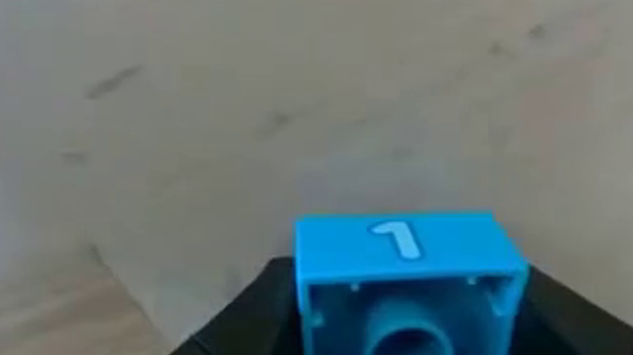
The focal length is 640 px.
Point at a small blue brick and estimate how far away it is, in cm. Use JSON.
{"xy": [410, 277], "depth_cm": 8.1}
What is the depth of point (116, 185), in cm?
9.4
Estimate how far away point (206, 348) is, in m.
0.072
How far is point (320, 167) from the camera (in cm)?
9.6
